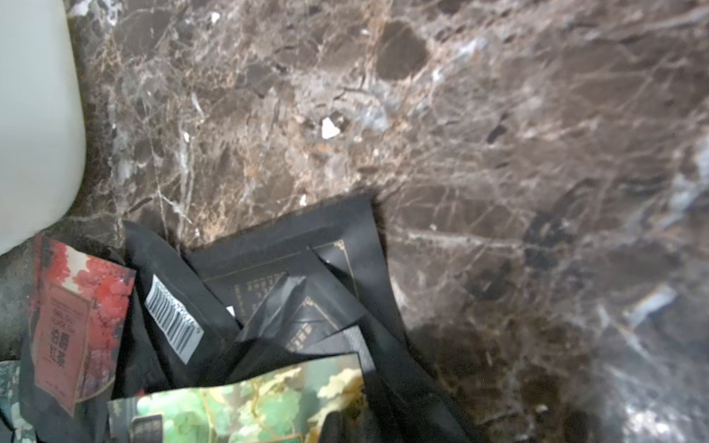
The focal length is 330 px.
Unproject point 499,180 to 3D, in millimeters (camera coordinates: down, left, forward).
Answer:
(-10, -39, 90)

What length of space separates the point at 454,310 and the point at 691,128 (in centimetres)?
6.5

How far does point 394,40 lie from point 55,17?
0.550 ft

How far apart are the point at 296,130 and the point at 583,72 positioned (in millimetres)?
83

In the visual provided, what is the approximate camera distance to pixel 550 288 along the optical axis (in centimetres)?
8.6

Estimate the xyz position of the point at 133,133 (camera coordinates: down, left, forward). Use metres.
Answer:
(-0.038, 0.102, 0.151)

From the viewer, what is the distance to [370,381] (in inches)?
3.93

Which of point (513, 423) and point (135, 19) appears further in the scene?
point (135, 19)

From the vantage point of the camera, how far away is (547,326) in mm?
86

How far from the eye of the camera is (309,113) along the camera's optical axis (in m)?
0.11

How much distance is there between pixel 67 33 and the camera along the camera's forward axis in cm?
16.1

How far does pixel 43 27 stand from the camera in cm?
14.8

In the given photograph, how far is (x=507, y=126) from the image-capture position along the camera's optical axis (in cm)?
9.0

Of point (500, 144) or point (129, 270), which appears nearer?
point (500, 144)

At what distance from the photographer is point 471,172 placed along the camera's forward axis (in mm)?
93

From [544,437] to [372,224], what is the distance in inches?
2.69

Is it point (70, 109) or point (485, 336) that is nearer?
point (485, 336)

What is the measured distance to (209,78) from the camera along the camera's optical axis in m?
0.13

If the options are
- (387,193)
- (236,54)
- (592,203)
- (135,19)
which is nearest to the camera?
(592,203)

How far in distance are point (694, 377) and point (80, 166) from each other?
228 mm

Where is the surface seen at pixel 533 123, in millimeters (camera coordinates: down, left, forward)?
(-23, -46, 87)

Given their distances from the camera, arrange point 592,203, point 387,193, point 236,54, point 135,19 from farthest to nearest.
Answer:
point 135,19 > point 236,54 > point 387,193 > point 592,203

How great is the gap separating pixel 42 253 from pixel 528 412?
0.733 feet
